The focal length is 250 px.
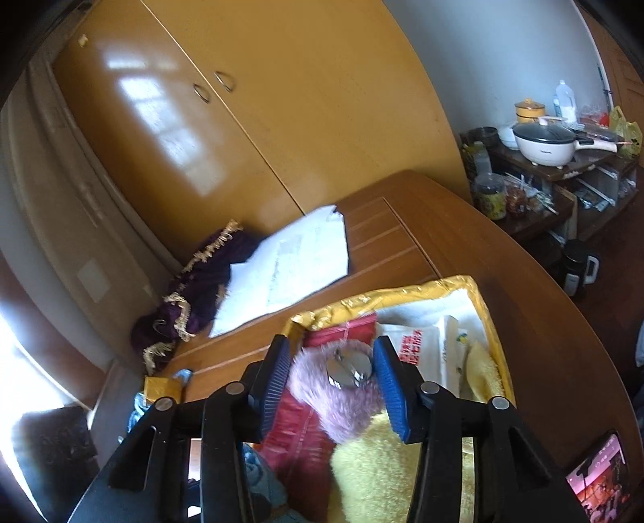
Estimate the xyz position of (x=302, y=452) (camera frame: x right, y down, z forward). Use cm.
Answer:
(-1.6, 11.1, 12.9)

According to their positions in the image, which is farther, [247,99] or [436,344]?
[247,99]

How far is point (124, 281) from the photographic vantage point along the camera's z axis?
18.10 inches

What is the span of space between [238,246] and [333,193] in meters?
0.262

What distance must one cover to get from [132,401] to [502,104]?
6.206 feet

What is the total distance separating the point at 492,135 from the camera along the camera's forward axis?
2.686 ft

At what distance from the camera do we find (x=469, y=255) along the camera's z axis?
257 mm

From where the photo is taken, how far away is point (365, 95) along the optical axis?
429mm

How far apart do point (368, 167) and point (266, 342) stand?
439 mm

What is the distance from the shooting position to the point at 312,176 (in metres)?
0.538

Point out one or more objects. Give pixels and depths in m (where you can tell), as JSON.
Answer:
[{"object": "pink fluffy puff", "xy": [322, 386], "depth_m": 0.115}, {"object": "cooker", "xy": [548, 145]}, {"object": "metal clip", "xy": [348, 368], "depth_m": 0.116}, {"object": "white printed packet", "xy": [423, 346], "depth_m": 0.169}, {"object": "phone", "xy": [596, 479]}, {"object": "blue cloth", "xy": [139, 405], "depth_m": 0.296}]

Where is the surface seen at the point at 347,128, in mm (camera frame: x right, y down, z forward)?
(43, -326, 474)

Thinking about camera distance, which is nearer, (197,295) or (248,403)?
(248,403)

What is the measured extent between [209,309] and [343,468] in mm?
450

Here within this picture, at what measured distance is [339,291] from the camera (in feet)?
1.082

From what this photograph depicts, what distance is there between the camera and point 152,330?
462mm

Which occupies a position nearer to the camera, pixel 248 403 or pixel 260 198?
pixel 248 403

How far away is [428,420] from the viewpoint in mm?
64
